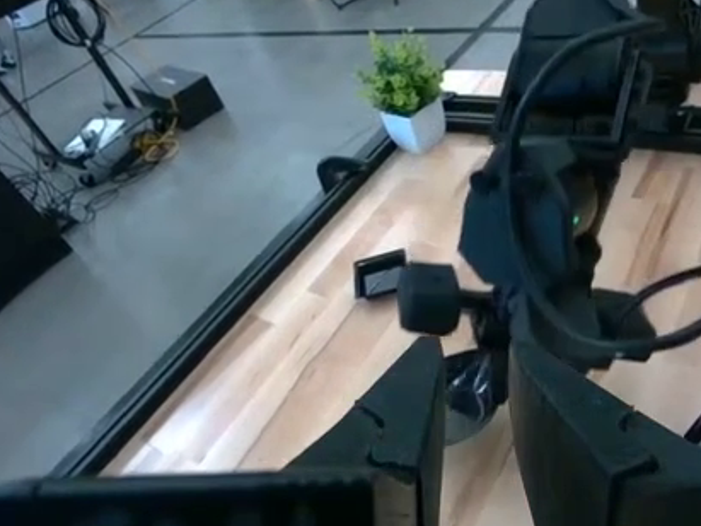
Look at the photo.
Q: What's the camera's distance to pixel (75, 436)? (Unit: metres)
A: 1.93
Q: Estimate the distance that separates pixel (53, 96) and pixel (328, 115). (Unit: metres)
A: 2.20
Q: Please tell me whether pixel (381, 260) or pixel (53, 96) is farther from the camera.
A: pixel (53, 96)
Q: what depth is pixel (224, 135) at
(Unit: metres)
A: 3.25
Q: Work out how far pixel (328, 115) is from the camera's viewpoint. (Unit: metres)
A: 3.05
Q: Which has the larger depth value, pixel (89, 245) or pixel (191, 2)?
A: pixel (191, 2)
